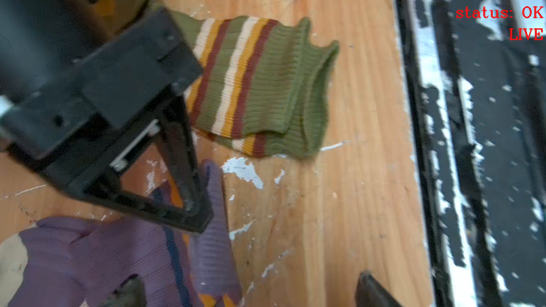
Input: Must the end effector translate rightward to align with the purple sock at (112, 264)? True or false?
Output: False
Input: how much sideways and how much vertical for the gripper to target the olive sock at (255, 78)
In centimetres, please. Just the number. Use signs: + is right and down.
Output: 0.9, -3.9
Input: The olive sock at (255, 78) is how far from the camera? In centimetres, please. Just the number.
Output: 19.7
